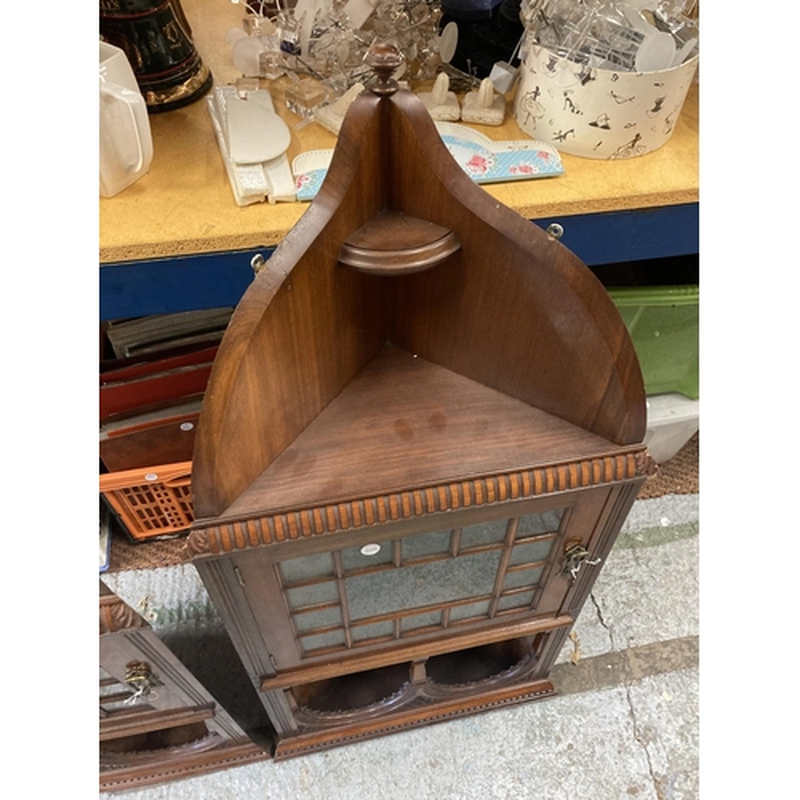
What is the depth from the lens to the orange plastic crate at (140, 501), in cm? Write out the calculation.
Edge pixels: (99, 492), (191, 493)
Physical size parallel to the image plane ≈ 17.0 cm
Size in pixels = √((191 − 99)² + (493 − 492)²) = 92 px
Focal length ≈ 640 px
Distance from the camera = focal length × physical size ÷ size in pixels = 640 × 17.0 ÷ 92 = 118.3 cm
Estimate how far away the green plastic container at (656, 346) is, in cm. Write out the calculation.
Edge pixels: (653, 287), (653, 395)
Physical size parallel to the image plane ≈ 19.7 cm
Size in pixels = 395 − 287 = 108 px
Distance from the camera = focal length × physical size ÷ size in pixels = 640 × 19.7 ÷ 108 = 116.7 cm
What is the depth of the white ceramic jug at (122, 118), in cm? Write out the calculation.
Edge pixels: (113, 45), (112, 197)
Physical size parallel to the image plane ≈ 18.0 cm
Size in pixels = √((113 − 112)² + (197 − 45)²) = 152 px
Distance from the camera = focal length × physical size ÷ size in pixels = 640 × 18.0 ÷ 152 = 75.8 cm
